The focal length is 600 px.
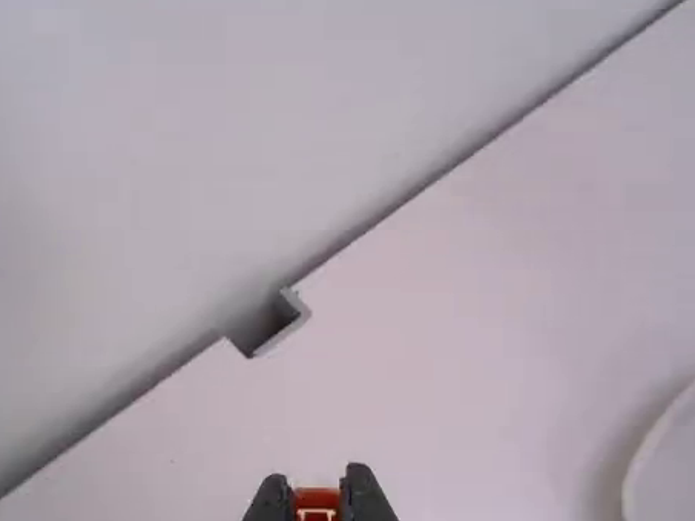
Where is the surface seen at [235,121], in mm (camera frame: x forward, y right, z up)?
(358, -67, 83)

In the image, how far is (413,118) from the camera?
1.677ft

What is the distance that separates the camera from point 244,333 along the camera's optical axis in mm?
520

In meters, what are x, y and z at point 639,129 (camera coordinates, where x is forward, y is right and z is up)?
(0.662, 0.312, 0.141)

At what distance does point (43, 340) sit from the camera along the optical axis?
0.35 m

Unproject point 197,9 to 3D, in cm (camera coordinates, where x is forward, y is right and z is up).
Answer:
(29.0, -7.3, 12.2)

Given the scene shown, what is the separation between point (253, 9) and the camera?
31.5cm

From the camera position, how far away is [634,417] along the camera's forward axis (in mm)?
462

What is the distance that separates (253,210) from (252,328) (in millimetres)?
136

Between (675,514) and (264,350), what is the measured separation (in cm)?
31.6

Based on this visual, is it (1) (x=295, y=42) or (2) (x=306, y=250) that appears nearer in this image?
(1) (x=295, y=42)

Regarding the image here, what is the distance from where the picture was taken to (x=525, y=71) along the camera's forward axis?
2.029 ft

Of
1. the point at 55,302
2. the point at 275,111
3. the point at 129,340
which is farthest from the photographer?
the point at 129,340

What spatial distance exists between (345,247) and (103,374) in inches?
9.12

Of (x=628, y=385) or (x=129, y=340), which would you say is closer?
(x=129, y=340)

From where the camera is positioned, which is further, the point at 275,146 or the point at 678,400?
the point at 678,400

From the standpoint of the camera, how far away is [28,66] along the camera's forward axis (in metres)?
0.25

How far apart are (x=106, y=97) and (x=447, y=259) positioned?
0.33m

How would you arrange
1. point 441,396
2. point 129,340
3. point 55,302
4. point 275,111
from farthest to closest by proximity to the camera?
point 441,396 > point 129,340 > point 275,111 > point 55,302

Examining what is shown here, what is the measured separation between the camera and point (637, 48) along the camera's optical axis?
0.75 meters

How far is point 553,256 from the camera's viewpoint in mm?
548

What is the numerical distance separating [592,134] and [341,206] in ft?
1.02

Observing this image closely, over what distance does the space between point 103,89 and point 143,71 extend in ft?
0.07
